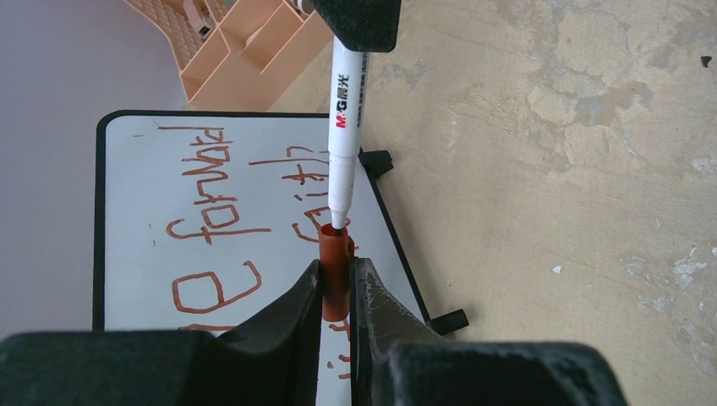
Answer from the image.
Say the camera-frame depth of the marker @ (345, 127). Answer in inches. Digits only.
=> 4.2
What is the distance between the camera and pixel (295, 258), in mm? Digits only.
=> 264
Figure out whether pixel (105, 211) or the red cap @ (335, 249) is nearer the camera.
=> red cap @ (335, 249)
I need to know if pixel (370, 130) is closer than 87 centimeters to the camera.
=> yes
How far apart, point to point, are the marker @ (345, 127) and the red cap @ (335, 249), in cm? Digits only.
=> 4.9
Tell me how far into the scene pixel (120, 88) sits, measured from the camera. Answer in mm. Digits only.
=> 577
